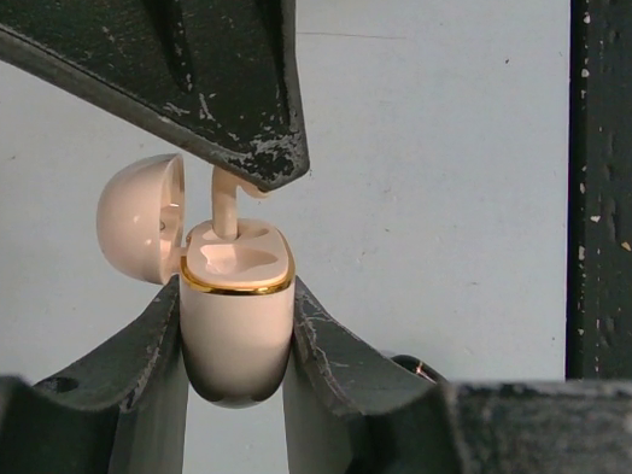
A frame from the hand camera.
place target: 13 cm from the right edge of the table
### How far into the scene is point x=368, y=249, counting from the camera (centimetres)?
Around 31.2 cm.

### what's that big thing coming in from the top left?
a dark, scuffed, wedge-shaped part with worn edges

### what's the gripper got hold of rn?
a glossy pale pinkish-cream piece with a gold band

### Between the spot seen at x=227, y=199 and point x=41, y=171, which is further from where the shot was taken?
Point x=41, y=171.

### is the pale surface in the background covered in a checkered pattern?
No, it's plain, with just a few specks and marks.

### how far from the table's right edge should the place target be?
13 cm

